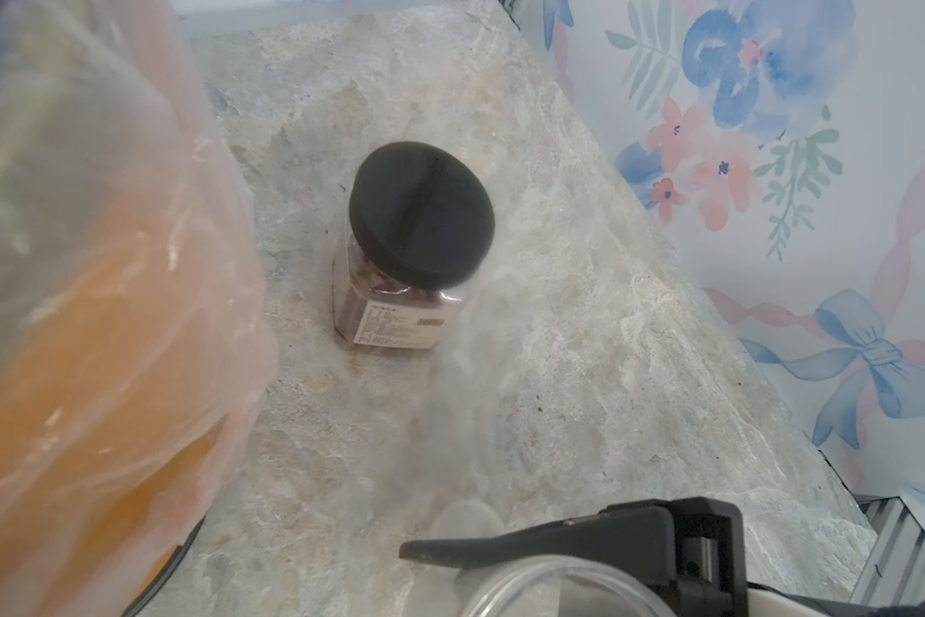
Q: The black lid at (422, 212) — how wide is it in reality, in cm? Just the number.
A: 8.2
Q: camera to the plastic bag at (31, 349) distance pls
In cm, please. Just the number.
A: 7.4
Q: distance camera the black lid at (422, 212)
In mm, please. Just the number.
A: 279
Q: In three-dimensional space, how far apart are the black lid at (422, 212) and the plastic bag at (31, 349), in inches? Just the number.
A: 8.9
